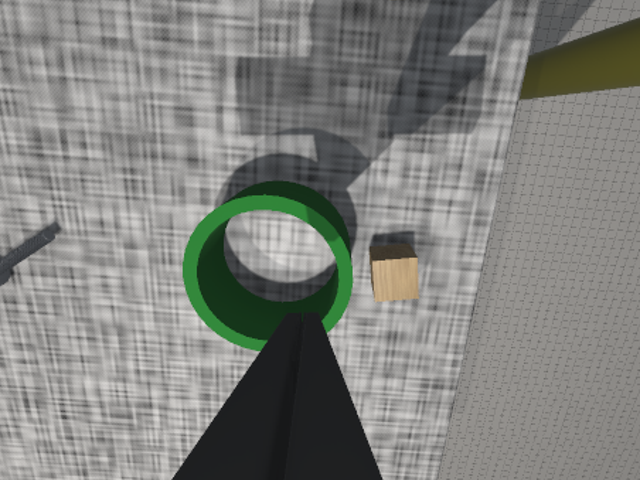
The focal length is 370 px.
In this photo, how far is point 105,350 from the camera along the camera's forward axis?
0.277 m

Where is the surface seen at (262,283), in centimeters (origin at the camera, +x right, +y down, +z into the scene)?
(-3.8, 3.0, 25.5)

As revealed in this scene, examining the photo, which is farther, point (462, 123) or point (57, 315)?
point (57, 315)

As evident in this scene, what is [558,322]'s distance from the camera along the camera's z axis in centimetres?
113.9

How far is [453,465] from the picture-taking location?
52.44 inches

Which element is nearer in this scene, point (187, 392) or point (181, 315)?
point (181, 315)

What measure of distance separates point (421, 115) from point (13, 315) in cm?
30.6

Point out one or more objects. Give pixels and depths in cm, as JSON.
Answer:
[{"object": "block", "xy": [394, 272], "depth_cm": 21.9}]

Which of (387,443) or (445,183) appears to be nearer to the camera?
(445,183)

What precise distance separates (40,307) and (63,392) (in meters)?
0.072

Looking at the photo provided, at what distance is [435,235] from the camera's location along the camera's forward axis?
9.39 inches

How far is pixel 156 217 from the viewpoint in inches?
9.62

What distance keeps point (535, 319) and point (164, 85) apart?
124.7 cm

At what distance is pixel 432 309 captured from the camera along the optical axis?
0.254 metres

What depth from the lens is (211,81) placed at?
218mm

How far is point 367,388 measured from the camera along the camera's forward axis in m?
0.277

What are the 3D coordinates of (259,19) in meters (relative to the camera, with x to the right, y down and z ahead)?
(-0.032, -0.121, 0.207)

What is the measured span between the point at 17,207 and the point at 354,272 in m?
0.220
